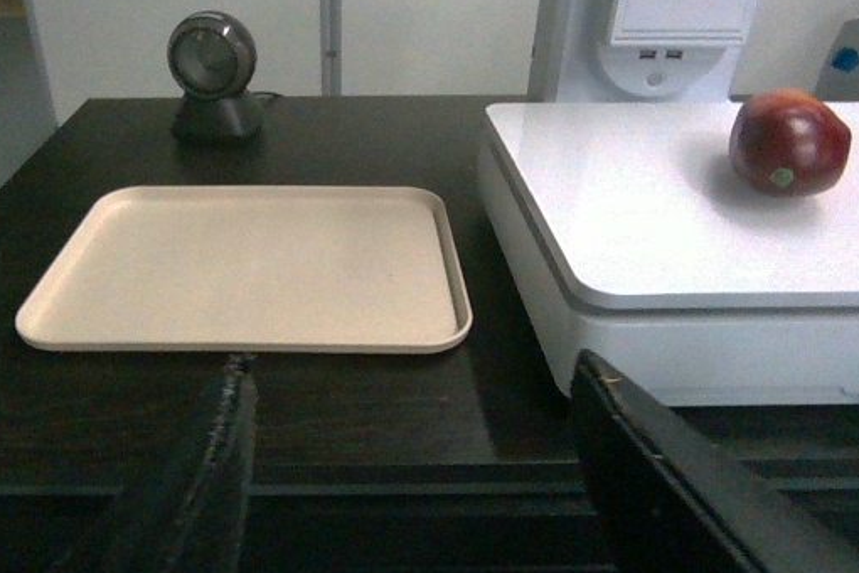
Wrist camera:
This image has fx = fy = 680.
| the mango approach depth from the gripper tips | 289 mm |
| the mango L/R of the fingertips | right |
